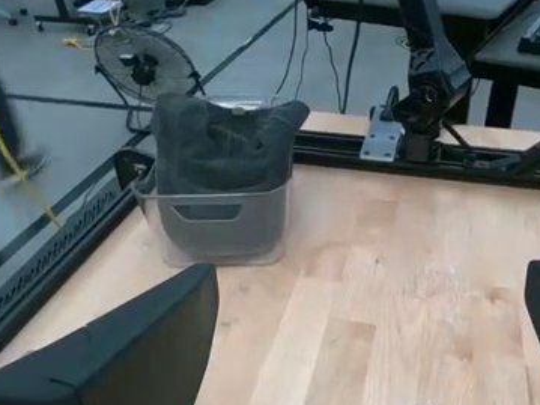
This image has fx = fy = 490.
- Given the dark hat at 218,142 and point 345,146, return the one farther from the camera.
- Point 345,146
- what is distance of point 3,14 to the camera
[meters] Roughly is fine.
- 4.91 m
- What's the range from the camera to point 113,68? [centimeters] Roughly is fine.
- 280 cm
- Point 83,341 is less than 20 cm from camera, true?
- Yes
